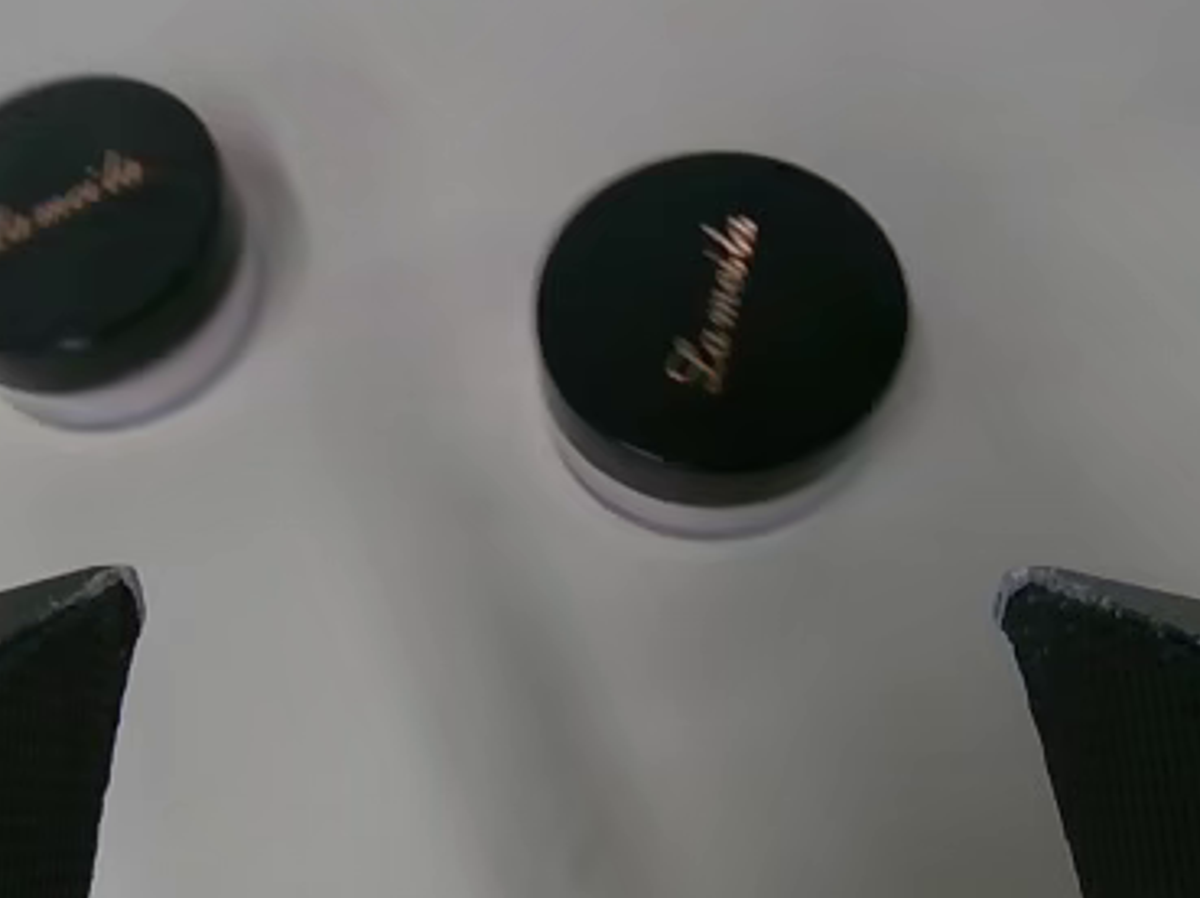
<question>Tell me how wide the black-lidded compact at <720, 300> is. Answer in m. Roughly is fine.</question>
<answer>Best guess: 0.05 m.</answer>
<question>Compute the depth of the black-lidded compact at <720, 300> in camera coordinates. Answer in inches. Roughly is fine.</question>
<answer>That's 7 in.</answer>
